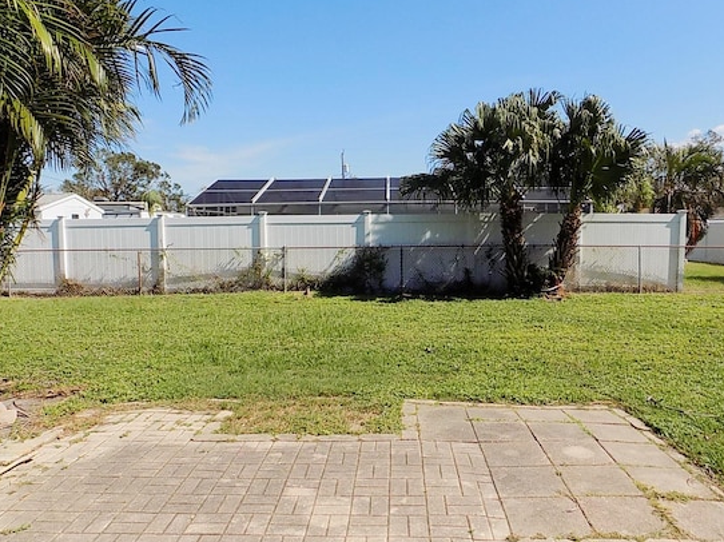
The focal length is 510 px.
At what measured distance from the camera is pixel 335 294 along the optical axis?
505 inches

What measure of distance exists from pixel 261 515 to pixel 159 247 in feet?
38.9

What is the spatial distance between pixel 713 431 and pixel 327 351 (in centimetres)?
448

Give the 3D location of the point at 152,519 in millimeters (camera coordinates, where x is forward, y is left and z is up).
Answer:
(3022, 1208, -1442)

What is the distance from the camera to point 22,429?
4.58 m

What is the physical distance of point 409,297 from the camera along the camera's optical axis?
12.4m

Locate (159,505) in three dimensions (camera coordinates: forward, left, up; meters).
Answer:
(3.18, 1.23, -1.43)

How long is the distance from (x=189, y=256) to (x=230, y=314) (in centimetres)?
427

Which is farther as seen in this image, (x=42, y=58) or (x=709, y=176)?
(x=709, y=176)

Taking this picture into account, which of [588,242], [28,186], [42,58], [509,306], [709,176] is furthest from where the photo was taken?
[709,176]

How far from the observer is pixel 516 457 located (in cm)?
377

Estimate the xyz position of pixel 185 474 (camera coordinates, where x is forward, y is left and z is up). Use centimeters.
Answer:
(360, 122, -141)

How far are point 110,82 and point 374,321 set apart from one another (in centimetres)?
570

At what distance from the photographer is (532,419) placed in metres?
4.53

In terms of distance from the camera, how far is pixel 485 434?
4.22m

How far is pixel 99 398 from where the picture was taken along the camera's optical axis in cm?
539

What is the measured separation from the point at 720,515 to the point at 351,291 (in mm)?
10483

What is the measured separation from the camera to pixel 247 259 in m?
13.6

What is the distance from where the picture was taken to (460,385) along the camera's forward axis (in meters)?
5.55

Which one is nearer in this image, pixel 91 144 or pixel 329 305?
pixel 91 144

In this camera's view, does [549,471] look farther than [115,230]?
No

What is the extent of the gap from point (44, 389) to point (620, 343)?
742 cm

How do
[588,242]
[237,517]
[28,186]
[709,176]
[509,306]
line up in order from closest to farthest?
[237,517]
[28,186]
[509,306]
[588,242]
[709,176]
